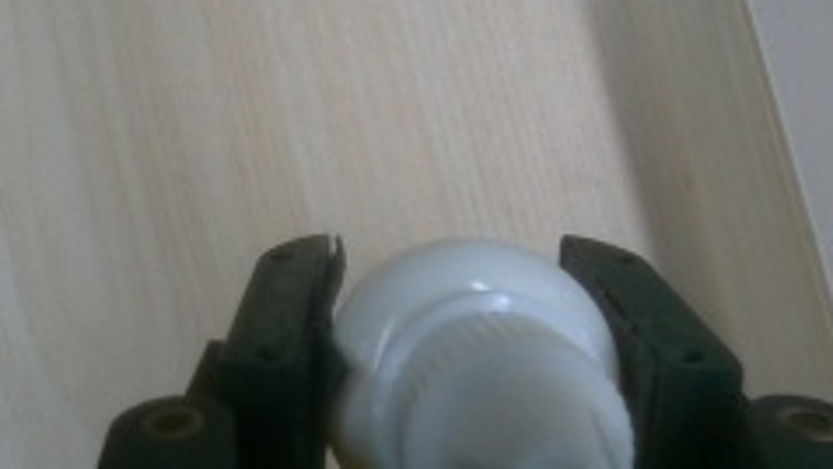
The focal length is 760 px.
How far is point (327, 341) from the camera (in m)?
0.088
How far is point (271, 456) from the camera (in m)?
0.074
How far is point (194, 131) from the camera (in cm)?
15.8
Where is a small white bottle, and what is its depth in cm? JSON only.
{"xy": [481, 407], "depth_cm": 6.9}
